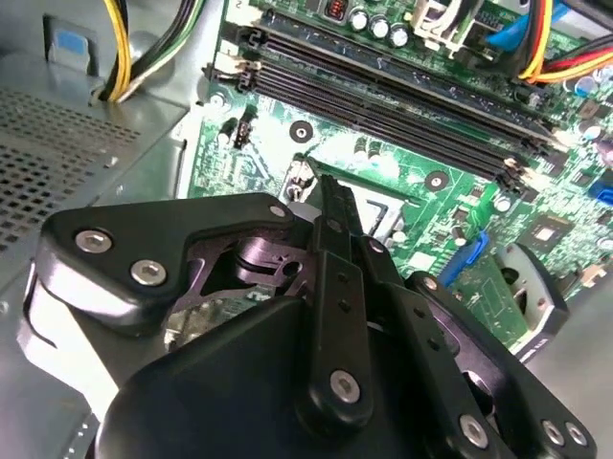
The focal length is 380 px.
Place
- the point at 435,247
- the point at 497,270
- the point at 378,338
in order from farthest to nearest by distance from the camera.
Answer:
the point at 435,247 → the point at 497,270 → the point at 378,338

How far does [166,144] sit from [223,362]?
0.471ft

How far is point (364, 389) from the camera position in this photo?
0.064m

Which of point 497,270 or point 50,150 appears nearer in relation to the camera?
point 50,150

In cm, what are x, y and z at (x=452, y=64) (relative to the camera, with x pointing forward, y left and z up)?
(16.6, -6.5, 7.2)

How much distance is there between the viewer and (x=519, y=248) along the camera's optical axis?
0.185 metres

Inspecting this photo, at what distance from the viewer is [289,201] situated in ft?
0.696

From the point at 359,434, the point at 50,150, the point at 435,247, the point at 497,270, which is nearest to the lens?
the point at 359,434

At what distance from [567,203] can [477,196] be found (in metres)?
0.047

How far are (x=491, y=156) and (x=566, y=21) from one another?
61mm

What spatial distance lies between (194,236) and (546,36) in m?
0.122

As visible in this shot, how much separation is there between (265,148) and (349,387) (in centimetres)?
15.4

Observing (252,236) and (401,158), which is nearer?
(252,236)

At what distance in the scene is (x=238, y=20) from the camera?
0.493 ft

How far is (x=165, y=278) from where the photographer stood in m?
0.071

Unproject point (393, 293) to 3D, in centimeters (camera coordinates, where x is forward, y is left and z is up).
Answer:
(10.0, -2.3, -1.7)

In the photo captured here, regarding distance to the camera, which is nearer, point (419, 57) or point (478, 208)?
point (419, 57)

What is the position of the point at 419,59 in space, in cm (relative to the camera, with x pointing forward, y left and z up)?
(16.7, -5.0, 7.5)

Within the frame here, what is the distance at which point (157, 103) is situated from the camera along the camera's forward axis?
0.193m

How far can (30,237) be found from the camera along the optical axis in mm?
104

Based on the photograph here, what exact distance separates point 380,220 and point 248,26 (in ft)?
0.389

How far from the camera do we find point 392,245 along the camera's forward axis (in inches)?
8.92

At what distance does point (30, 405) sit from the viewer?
12.4cm
